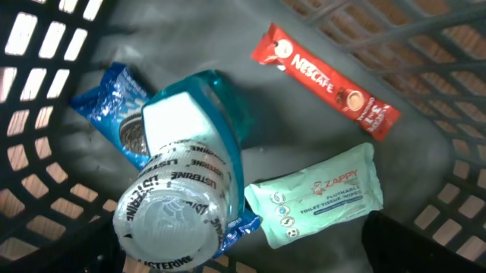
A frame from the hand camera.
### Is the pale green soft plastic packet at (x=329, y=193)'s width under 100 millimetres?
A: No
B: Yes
B

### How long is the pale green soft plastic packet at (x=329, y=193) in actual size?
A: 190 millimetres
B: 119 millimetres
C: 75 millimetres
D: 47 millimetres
B

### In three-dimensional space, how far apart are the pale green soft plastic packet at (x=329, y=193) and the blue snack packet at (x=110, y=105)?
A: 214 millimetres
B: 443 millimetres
A

